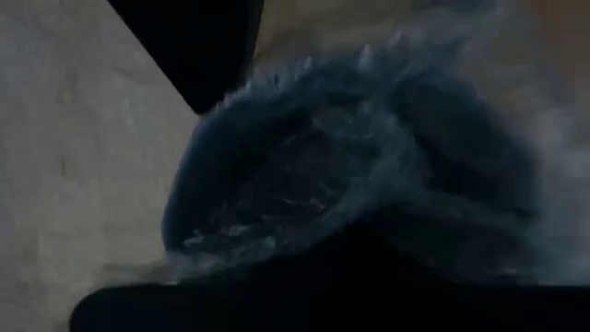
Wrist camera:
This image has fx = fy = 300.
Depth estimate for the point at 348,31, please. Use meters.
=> 0.154m.
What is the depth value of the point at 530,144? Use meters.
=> 0.159m.
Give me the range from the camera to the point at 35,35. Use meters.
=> 0.160m.
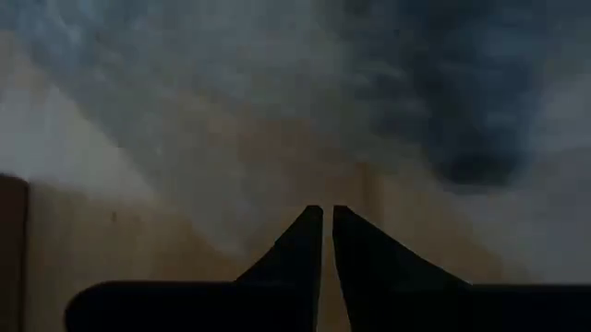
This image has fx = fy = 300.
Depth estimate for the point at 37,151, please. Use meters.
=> 0.199m.
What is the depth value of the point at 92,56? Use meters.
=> 0.215m.
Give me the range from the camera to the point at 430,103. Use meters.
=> 0.144m.
